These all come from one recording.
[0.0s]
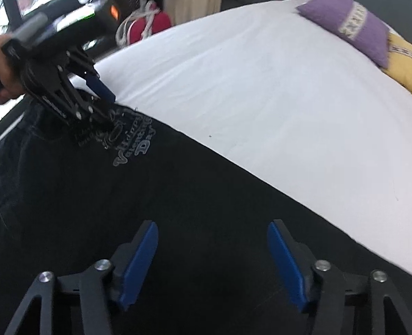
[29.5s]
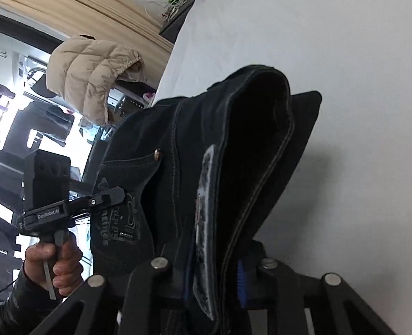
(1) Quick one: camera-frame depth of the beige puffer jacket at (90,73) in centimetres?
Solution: 105.5
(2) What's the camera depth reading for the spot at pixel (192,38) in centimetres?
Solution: 61.6
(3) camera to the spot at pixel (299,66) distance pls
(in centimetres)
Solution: 24.5
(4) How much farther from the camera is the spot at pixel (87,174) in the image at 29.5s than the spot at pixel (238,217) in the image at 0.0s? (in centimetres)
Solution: 112.1
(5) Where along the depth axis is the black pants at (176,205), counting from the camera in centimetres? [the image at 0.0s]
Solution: 20.6
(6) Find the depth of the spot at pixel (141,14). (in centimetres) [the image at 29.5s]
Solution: 151.2
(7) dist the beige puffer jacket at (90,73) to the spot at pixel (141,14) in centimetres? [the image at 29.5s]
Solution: 93.8
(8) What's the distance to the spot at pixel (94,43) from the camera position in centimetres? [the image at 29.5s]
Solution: 105.3
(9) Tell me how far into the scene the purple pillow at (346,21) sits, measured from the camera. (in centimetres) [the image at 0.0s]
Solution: 51.5
